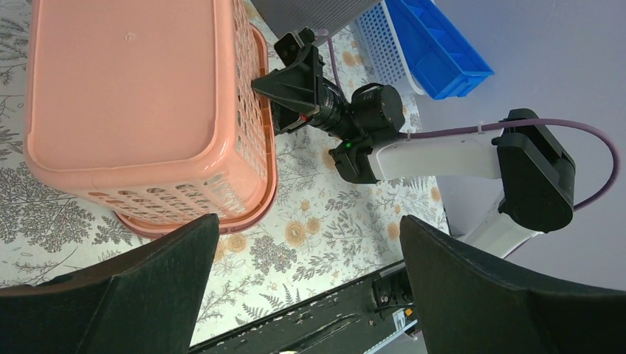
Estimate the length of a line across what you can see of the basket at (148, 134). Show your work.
Real size ≈ 22.5 cm
Opposite edges: (26, 118), (270, 118)
Apparent size = 270 - 26 = 244 px
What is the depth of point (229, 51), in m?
0.254
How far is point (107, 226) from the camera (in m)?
0.370
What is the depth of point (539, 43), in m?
0.705
